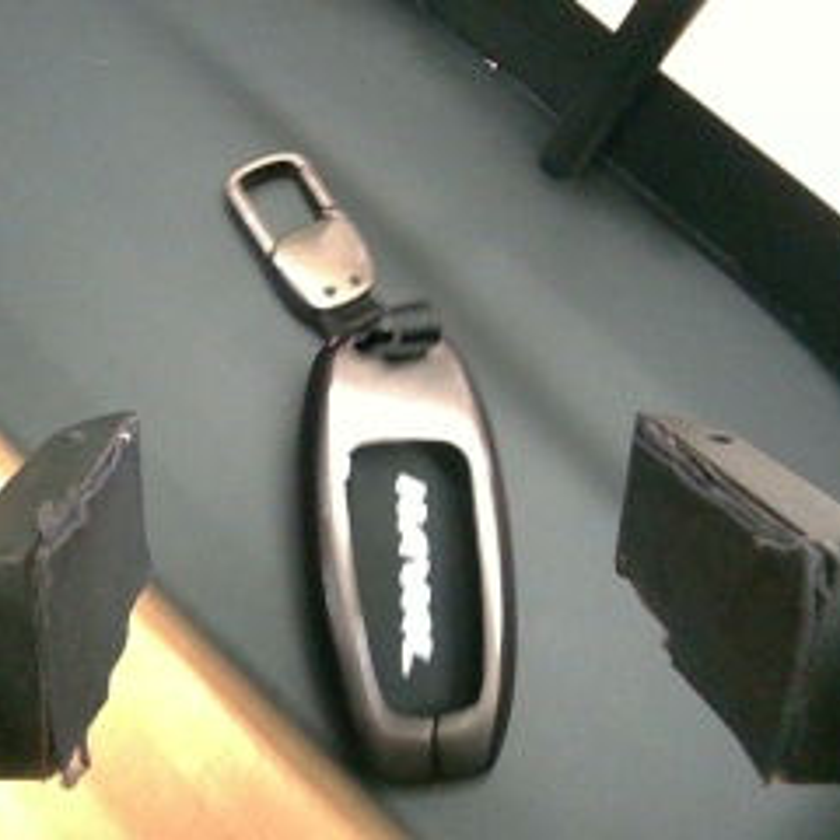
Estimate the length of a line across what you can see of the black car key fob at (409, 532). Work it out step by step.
Actual size: about 12.7 cm
Endpoints: (334, 203), (466, 776)
Size in pixels = sqrt((466 - 334)^2 + (776 - 203)^2) = 588 px
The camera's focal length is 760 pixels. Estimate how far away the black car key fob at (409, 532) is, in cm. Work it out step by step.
Distance = focal length * actual size / size in pixels = 760 * 12.7 / 588 = 16.4 cm
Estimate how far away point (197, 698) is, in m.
0.151
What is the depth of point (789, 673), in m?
0.070
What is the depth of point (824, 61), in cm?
21.8
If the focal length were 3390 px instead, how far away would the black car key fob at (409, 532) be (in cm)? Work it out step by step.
Distance = focal length * actual size / size in pixels = 3390 * 12.7 / 588 = 73.2 cm
